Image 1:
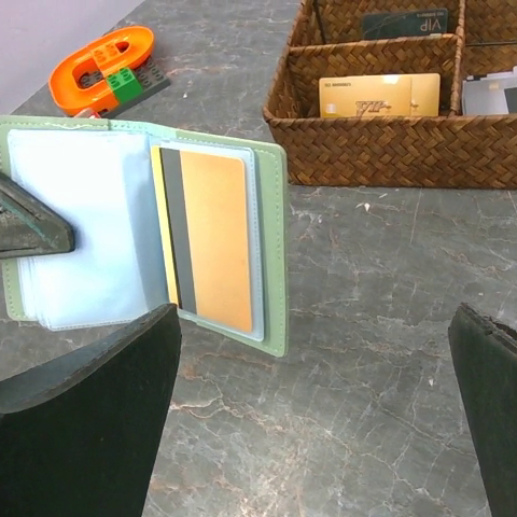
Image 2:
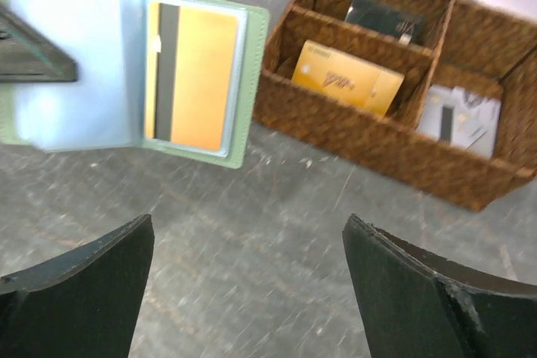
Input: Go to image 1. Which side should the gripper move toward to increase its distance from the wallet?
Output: right
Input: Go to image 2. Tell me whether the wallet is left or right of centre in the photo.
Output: left
